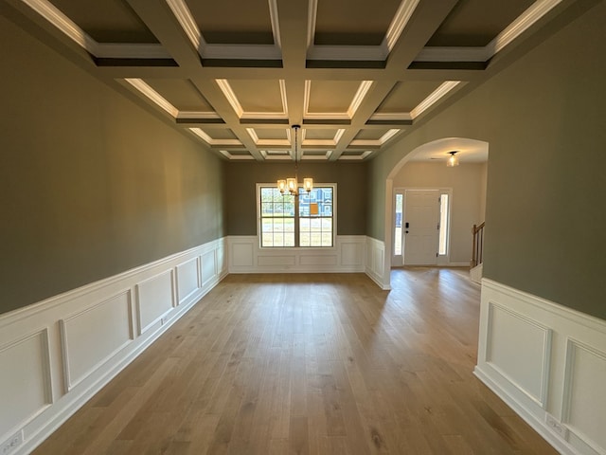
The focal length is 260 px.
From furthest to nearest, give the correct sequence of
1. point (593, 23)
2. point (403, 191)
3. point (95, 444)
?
point (403, 191), point (95, 444), point (593, 23)

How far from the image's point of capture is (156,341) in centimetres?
313

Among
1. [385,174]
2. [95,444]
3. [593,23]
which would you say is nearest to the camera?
[593,23]

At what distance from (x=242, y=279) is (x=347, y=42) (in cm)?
511

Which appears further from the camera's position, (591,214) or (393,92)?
(393,92)

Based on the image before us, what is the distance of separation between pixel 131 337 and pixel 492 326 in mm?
3580

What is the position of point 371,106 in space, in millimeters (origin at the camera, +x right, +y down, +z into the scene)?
(776, -1365, 2891)

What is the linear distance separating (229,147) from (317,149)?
1670 millimetres

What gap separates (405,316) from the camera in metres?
3.84

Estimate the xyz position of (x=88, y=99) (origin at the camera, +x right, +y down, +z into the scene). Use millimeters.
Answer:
(-1837, -1099, 2189)

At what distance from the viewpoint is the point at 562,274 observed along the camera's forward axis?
64.9 inches

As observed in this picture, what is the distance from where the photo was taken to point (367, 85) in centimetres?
259

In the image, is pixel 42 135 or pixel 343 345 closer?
pixel 42 135

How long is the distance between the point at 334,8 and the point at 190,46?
1052mm

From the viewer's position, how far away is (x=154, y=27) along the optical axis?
65.9 inches

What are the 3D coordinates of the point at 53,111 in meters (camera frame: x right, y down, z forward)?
(-1.82, -0.85, 1.87)

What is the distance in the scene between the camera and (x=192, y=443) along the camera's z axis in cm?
173

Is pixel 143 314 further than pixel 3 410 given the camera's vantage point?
Yes

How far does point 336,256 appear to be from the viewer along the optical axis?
6.54m

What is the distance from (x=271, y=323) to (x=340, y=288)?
2.02 m

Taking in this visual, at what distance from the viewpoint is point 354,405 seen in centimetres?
207

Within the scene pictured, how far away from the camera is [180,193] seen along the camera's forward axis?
12.8ft

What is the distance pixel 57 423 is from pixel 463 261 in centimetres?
815
